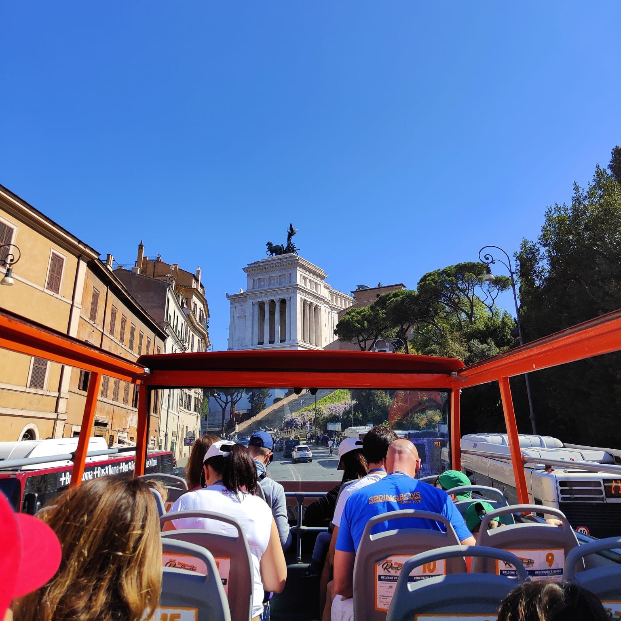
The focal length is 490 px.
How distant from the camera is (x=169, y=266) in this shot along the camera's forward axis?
49.9 m

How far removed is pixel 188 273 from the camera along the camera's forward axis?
50375 millimetres

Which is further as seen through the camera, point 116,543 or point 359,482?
point 359,482

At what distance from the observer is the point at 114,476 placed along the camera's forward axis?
159 cm

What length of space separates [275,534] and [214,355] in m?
2.29

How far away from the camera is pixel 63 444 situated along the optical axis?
9.30 m

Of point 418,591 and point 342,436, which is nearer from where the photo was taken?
point 418,591

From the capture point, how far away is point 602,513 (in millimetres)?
6754

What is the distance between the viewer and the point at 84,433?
414 cm

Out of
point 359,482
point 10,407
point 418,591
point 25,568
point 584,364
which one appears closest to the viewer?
point 25,568

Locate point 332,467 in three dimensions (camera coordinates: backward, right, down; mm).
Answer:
(-5312, 240, 1712)

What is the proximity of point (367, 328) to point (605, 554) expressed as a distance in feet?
181

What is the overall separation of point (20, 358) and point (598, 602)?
18736mm

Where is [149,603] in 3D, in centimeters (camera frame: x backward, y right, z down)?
(-141, -46, 85)

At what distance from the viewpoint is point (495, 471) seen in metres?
8.61

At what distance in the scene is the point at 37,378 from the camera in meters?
17.8

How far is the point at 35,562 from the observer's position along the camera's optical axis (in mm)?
756

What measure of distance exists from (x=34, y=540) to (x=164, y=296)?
1489 inches

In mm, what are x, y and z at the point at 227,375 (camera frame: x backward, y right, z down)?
(-5270, -896, 700)

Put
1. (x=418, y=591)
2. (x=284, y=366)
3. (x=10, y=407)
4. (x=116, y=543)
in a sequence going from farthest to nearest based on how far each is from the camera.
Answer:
(x=10, y=407)
(x=284, y=366)
(x=418, y=591)
(x=116, y=543)

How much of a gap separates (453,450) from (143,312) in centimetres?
2698

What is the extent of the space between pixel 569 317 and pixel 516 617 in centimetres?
2307

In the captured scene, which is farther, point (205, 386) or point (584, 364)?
point (584, 364)
